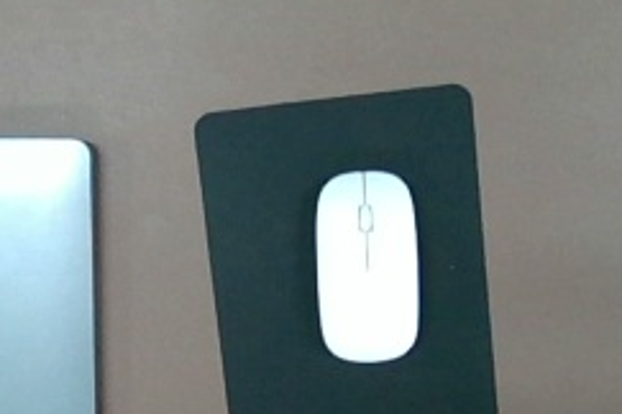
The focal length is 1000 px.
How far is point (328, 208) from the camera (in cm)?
57.5
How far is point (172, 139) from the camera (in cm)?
59.4
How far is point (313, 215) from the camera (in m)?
0.597
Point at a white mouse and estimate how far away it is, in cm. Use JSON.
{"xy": [364, 208], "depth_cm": 57.4}
